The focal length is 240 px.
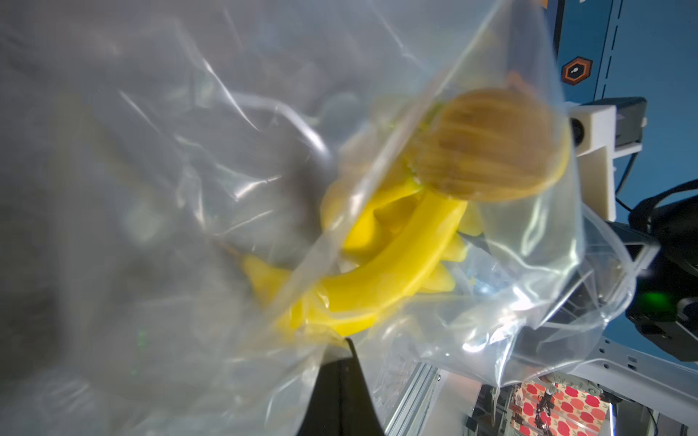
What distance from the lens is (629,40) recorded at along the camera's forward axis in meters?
0.43

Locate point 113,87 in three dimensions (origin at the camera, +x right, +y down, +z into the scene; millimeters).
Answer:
(-75, -39, 80)

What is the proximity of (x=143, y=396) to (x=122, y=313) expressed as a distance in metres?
0.04

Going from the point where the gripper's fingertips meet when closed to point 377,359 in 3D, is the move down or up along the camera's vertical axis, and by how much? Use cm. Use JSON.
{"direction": "down", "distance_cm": 9.0}

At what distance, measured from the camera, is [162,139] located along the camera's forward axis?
9.2 cm

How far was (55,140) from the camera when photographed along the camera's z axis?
0.239 feet

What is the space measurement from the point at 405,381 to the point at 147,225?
13.39 inches

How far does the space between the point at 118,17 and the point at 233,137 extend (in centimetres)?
4.8

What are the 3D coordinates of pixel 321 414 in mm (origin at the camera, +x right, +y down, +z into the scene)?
(-5, 47, 62)

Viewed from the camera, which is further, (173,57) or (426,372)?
(426,372)

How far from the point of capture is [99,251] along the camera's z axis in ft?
0.28

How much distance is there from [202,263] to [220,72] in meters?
0.08

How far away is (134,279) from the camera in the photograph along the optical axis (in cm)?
9.3

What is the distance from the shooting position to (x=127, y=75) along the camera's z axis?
0.270 feet

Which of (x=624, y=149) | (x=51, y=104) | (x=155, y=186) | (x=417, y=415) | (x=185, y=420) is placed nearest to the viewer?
(x=51, y=104)

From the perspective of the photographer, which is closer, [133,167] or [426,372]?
[133,167]

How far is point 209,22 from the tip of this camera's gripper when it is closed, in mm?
133

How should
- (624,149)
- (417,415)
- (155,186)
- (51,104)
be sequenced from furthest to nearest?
(417,415) → (624,149) → (155,186) → (51,104)

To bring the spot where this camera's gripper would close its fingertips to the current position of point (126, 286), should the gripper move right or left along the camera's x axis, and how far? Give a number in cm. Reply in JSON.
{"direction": "left", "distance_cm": 8.0}

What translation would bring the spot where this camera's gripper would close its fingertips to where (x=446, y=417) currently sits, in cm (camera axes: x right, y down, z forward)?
(22.1, 35.2, 42.1)

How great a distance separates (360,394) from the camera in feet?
0.22

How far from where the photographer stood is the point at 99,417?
91mm

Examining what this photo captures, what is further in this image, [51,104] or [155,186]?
[155,186]

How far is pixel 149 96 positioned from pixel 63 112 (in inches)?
0.91

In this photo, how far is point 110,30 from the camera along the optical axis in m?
0.08

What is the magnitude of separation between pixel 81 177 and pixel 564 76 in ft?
2.37

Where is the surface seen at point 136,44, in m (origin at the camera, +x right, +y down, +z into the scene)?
(-0.069, -0.054, 0.083)
